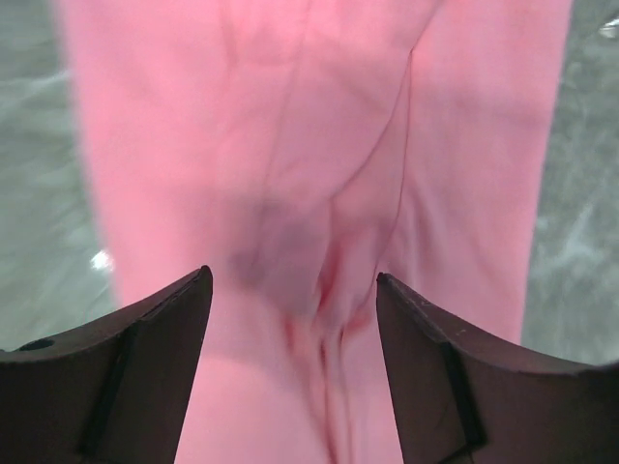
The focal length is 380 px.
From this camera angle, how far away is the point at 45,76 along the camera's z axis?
157 millimetres

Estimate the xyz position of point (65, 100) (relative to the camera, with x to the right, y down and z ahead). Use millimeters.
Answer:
(-104, -57, 160)

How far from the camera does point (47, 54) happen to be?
0.155m

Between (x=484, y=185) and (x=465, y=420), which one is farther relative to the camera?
(x=484, y=185)

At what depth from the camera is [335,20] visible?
0.159 meters

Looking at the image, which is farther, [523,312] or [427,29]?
[523,312]

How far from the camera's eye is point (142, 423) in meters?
0.091

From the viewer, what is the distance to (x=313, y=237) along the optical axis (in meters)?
0.183

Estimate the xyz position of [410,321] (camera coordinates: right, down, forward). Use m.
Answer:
(0.028, 0.023, 0.101)

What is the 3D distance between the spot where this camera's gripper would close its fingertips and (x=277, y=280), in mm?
40

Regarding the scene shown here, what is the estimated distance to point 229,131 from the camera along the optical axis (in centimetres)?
16.8

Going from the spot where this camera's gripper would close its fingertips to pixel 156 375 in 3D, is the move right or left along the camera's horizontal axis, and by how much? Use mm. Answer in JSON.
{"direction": "left", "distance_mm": 33}

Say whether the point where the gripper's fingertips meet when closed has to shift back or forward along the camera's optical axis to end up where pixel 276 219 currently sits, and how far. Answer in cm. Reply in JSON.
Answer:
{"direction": "forward", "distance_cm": 3.1}

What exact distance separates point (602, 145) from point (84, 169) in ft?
0.799

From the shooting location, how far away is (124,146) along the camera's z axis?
0.166 metres

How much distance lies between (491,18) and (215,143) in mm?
133

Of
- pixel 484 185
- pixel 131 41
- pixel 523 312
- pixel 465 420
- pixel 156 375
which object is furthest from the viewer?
pixel 523 312

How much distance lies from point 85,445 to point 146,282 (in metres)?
0.119

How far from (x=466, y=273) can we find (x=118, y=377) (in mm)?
168

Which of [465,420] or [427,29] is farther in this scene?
[427,29]

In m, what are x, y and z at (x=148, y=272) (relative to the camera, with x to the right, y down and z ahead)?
(-0.077, 0.018, 0.182)

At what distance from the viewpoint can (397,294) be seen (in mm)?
119

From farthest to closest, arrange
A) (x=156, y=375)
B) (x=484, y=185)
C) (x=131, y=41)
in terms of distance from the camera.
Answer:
(x=484, y=185) → (x=131, y=41) → (x=156, y=375)

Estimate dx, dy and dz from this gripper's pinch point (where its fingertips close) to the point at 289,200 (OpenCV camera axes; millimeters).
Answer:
(-3, -34, 29)

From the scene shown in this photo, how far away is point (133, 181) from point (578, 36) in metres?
0.210

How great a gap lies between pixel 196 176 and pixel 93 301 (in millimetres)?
81

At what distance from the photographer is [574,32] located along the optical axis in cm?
16.7
